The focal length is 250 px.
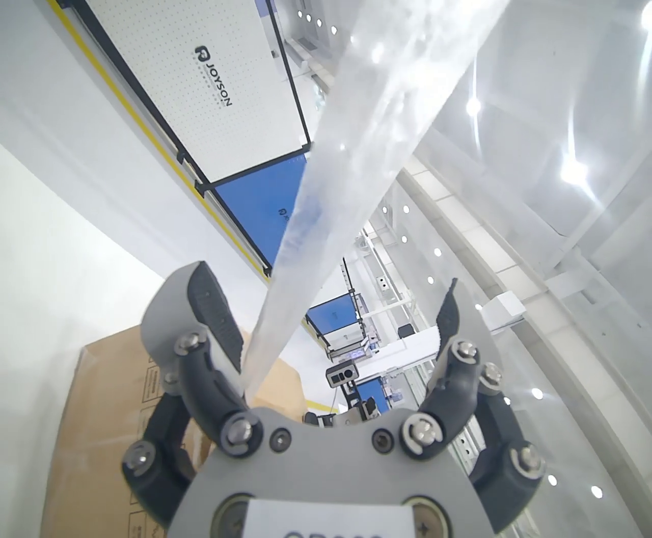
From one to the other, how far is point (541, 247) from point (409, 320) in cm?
352.1

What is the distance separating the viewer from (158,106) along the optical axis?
5.565 ft

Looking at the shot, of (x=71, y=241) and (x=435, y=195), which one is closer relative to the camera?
(x=71, y=241)

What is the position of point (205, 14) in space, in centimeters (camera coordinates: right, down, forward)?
(-79.0, -159.8, 139.1)

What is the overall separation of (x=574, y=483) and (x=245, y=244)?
705.5 cm

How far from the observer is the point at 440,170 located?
5939 millimetres

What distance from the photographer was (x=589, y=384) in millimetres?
3637

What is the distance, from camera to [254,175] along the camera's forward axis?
7.546 ft

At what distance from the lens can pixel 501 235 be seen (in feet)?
16.91

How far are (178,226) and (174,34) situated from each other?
122.9 centimetres

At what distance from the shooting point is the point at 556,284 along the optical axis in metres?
4.25

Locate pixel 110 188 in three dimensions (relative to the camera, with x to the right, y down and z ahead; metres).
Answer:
(-1.162, -0.424, 1.218)

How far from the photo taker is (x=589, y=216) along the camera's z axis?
347.4 centimetres

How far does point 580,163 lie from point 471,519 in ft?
17.10

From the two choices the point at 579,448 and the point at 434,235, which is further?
the point at 434,235

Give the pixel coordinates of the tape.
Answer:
(355,154)

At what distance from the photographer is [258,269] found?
3.04 meters

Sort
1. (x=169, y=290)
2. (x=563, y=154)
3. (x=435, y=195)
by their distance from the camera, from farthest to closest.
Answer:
(x=435, y=195)
(x=563, y=154)
(x=169, y=290)
